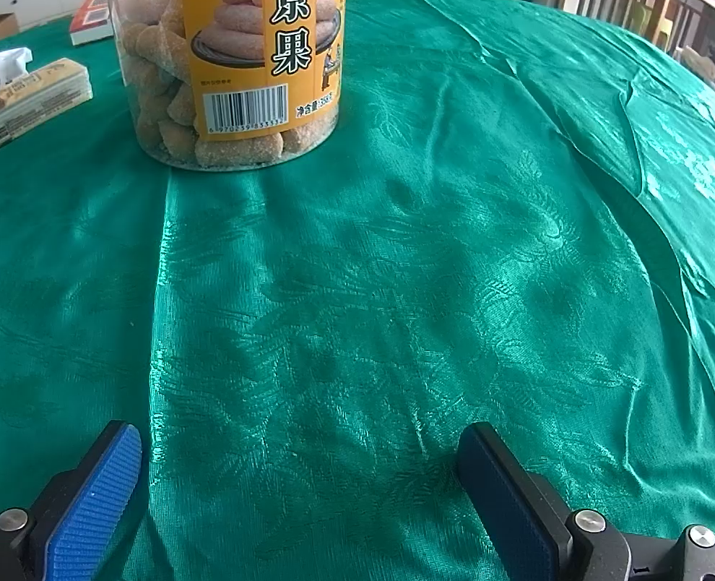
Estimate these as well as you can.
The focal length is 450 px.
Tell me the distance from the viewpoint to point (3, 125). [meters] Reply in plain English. The z-distance from the camera to point (3, 125) is 0.217 meters.
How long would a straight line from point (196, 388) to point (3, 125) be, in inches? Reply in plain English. The distance of point (196, 388) from point (3, 125) is about 10.0 inches.
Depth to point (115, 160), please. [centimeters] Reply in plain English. In camera coordinates, point (115, 160) has a depth of 21.0 centimeters.
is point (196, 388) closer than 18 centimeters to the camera Yes
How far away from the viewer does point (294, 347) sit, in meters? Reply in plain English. From the lens, point (294, 347) is about 0.148 meters away.
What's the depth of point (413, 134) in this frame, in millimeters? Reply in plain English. From where the picture was taken, point (413, 134) is about 232 millimeters away.
